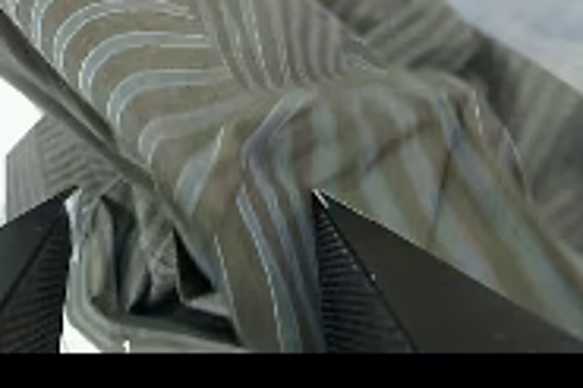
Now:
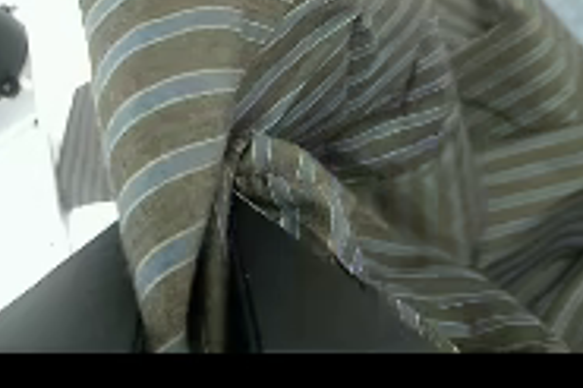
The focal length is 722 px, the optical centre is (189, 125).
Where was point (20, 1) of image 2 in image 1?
out of view
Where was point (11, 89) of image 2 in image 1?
out of view
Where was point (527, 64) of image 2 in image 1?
out of view
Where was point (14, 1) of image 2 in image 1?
out of view
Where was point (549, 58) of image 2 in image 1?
out of view
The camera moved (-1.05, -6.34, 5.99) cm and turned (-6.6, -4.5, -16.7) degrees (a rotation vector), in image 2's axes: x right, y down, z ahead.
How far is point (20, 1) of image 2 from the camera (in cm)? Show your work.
Match in image 1: out of view, so can't triangulate
Estimated depth ≈ 74.6 cm
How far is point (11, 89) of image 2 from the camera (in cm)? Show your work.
Match in image 1: out of view, so can't triangulate
Estimated depth ≈ 68.9 cm
